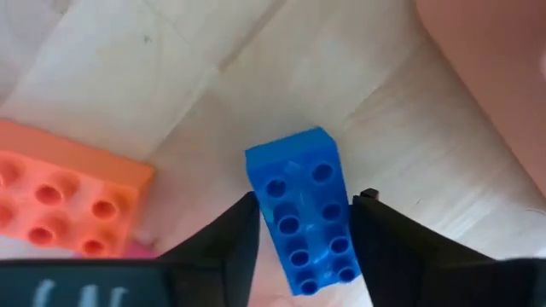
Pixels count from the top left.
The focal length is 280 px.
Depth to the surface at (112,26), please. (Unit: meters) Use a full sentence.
The surface at (112,26) lies at roughly 0.089 m from the camera.

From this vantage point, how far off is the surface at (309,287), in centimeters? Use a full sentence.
The camera sees the surface at (309,287) at a depth of 11.3 cm.

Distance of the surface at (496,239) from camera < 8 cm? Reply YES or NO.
NO.

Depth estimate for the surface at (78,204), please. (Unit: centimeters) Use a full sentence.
The range from the camera to the surface at (78,204) is 8.9 cm.

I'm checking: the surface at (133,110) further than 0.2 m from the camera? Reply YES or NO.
NO.

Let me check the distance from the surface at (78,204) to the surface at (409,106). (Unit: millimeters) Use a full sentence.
Taking depth into account, the surface at (78,204) and the surface at (409,106) are 125 mm apart.

